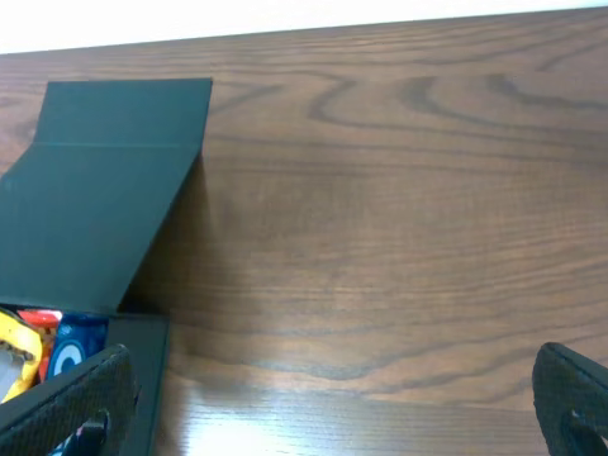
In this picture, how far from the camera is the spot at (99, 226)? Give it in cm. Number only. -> 36.0
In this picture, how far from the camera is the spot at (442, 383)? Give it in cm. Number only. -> 31.9
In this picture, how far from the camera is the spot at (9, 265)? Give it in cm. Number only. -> 34.8
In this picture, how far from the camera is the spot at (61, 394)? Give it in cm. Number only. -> 7.5
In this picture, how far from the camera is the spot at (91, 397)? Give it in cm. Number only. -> 8.3
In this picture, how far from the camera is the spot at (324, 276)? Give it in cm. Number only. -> 36.0
